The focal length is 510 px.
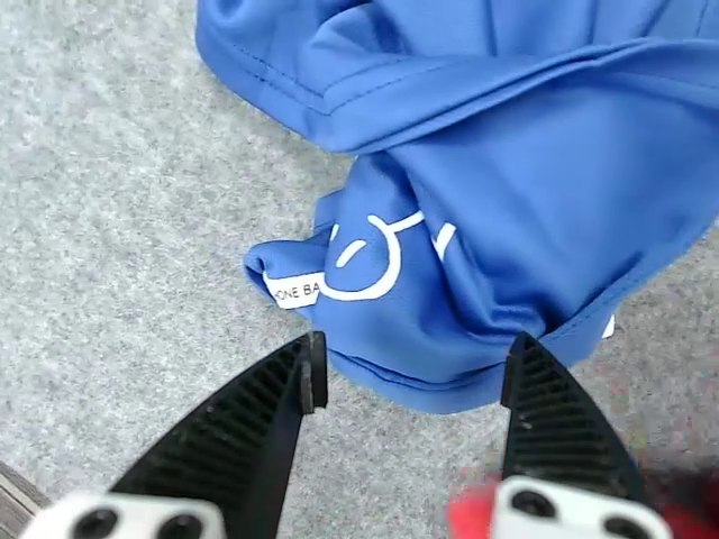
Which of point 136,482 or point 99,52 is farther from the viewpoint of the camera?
point 99,52

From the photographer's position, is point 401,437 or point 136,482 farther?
point 401,437

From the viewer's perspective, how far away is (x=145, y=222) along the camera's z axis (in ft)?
0.718

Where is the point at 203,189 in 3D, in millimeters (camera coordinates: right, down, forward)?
(-59, -31, 214)

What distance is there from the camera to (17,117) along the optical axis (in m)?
0.208

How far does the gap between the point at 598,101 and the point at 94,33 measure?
0.598ft

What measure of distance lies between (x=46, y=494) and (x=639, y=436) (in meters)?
0.293

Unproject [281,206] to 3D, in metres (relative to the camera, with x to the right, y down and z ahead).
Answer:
(-0.027, -0.024, 0.215)

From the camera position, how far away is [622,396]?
0.235 meters

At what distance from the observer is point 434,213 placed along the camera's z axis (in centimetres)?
15.0

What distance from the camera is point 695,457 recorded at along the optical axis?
243 mm

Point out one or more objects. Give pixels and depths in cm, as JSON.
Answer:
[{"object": "crumpled blue shirt", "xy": [506, 191], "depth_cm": 15.0}]

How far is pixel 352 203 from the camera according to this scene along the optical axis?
0.516ft

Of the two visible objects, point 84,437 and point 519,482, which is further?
point 84,437

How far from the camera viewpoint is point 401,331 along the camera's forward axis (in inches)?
5.76

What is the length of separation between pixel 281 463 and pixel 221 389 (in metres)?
0.019

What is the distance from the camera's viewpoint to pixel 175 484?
0.266 feet

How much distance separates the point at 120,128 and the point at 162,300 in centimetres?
7.5
